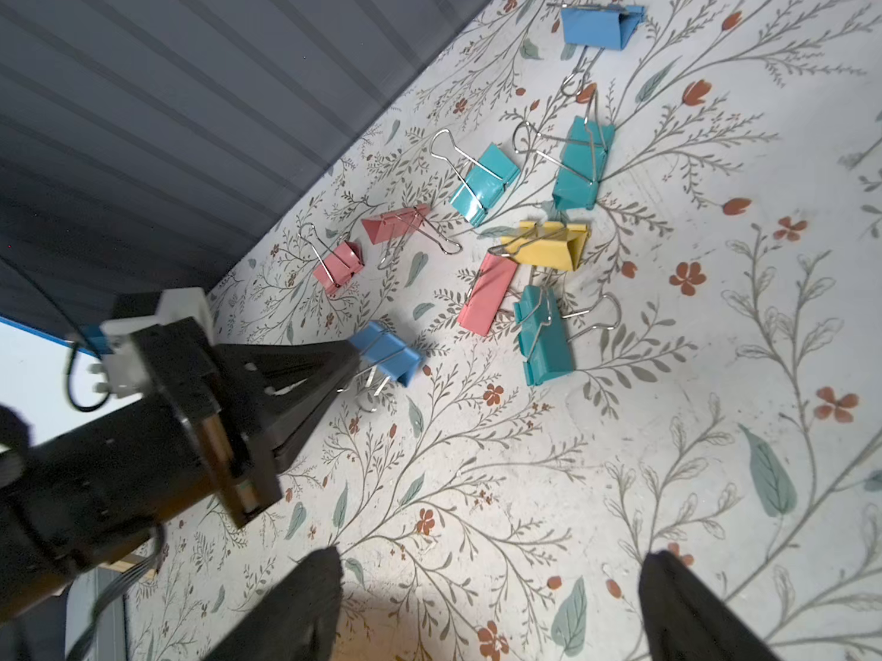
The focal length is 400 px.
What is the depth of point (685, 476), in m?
0.184
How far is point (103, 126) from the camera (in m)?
0.421
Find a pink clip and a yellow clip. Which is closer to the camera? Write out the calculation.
Pink clip: pixel (497, 269), depth ≈ 26.9 cm
Yellow clip: pixel (553, 244), depth ≈ 23.6 cm
Comparison: 23.6 < 26.9
Closer to the camera: yellow clip
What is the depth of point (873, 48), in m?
0.183
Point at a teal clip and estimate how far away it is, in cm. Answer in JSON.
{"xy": [489, 178], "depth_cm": 29.2}
